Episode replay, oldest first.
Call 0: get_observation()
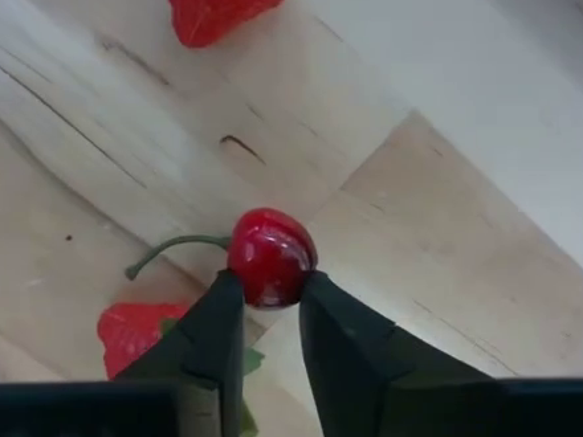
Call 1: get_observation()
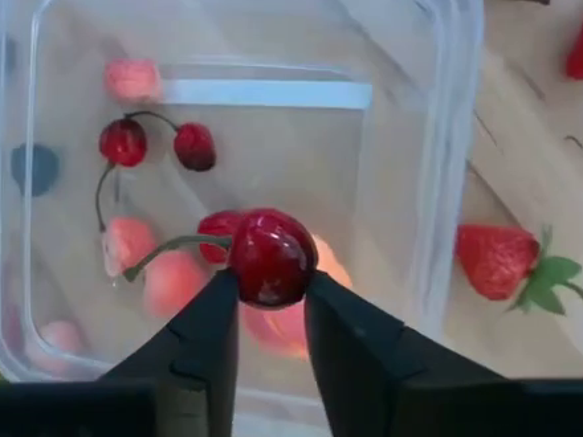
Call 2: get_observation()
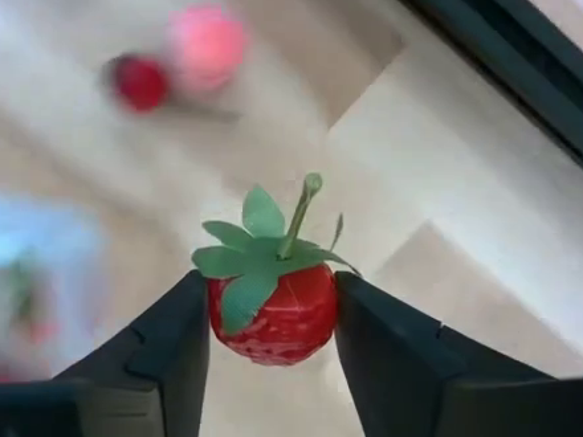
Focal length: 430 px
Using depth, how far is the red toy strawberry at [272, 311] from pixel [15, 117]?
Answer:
Roughly 0.144 meters in a straight line.
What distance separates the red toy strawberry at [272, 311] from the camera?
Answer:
Estimated at 0.096 meters.
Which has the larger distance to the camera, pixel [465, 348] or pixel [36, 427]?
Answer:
Pixel [465, 348].
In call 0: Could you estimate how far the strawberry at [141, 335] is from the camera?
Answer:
Looks like 0.107 meters.
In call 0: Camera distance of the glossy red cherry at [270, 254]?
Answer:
Roughly 0.107 meters from the viewpoint.
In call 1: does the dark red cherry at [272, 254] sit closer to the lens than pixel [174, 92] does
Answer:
yes
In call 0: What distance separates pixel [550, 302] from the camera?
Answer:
Pixel [550, 302] sits about 0.136 meters away.
